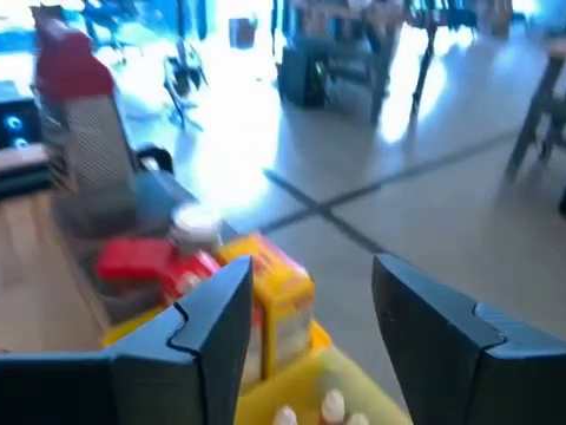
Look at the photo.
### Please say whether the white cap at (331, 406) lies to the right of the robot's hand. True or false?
true

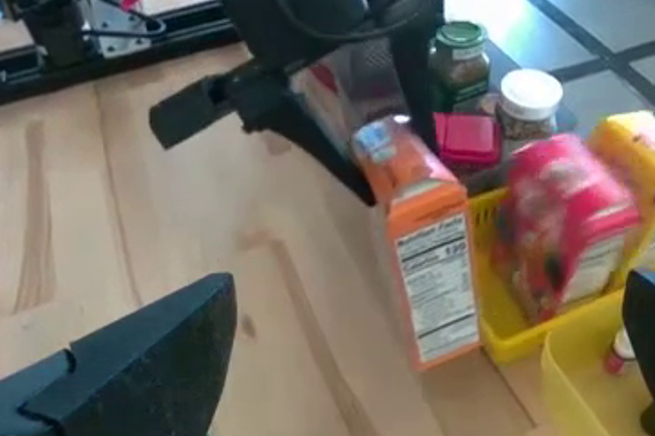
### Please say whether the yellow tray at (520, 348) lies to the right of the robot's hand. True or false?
true

